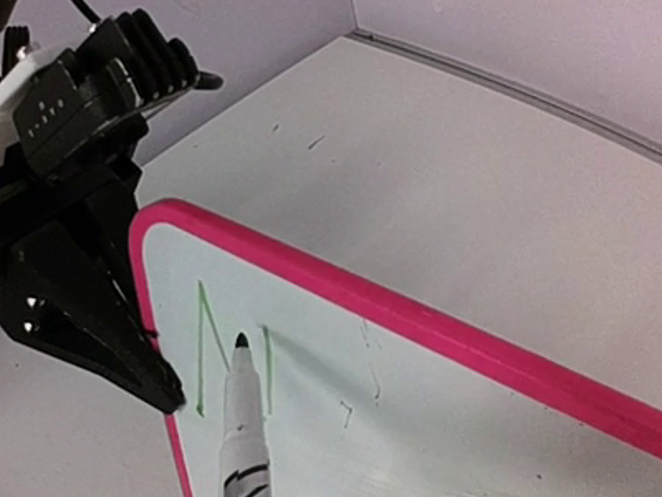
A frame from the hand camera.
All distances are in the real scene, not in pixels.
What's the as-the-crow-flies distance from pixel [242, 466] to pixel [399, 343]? 4.0 cm
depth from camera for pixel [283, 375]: 14.6 cm
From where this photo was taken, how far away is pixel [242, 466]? 10.1 cm
